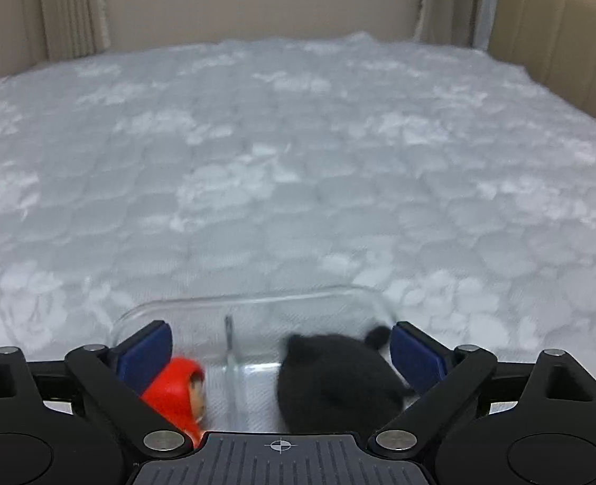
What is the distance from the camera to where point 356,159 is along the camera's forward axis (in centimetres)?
51.8

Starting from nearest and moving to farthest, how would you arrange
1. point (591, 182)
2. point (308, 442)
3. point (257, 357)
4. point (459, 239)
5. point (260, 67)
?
point (308, 442) → point (257, 357) → point (459, 239) → point (591, 182) → point (260, 67)

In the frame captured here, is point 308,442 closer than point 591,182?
Yes

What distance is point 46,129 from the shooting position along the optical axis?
597 millimetres

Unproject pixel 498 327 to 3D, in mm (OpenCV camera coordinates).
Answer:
(174, 74, 307)

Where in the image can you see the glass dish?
(248, 304)

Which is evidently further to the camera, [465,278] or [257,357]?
[465,278]

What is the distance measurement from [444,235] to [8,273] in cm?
45.7

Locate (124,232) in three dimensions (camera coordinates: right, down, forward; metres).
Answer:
(-0.180, -0.010, 0.385)

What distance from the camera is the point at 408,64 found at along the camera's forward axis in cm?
91.7

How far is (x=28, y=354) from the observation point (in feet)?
0.849

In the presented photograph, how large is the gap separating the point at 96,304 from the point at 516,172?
0.553 metres

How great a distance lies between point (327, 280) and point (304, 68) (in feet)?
2.169

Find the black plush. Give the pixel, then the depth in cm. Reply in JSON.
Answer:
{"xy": [335, 384], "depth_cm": 19.8}

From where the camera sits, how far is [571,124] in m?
0.705

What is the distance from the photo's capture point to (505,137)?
23.68 inches

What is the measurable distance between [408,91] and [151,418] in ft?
2.610

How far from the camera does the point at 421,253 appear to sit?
37.8cm

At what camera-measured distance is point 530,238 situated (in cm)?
39.8
